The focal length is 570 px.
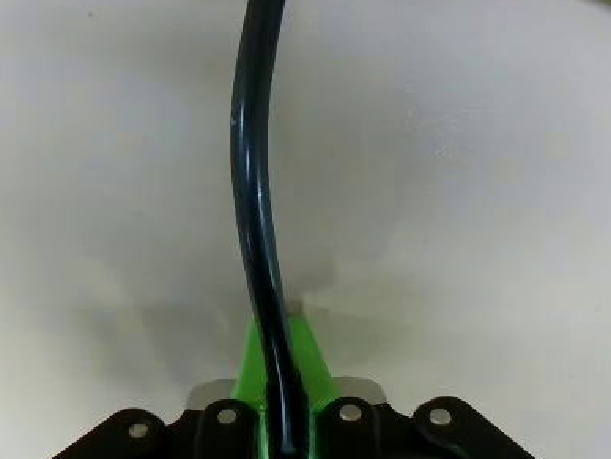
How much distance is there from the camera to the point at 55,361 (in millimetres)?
164

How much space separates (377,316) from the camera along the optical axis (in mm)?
160

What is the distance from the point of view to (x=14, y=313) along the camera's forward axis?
157mm

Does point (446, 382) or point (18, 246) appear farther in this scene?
point (446, 382)

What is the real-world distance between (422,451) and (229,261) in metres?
0.07

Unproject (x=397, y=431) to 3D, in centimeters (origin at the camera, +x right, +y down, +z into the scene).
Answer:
(1.8, 3.9, 10.7)

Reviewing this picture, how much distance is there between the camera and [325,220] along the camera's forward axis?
149 mm

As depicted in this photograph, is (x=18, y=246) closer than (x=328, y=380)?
No

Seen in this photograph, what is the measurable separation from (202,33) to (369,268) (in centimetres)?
7.5

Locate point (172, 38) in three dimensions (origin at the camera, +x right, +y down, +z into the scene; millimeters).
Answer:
(-32, -46, 131)

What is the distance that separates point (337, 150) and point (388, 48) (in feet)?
0.09

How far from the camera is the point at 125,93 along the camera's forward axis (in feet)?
0.44

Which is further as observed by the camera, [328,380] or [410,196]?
[410,196]

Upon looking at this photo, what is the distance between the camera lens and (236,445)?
0.322ft

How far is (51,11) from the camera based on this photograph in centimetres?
12.6

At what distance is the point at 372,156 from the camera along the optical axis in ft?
0.47

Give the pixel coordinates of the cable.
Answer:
(249, 136)

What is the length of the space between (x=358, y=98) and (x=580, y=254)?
8.1 cm
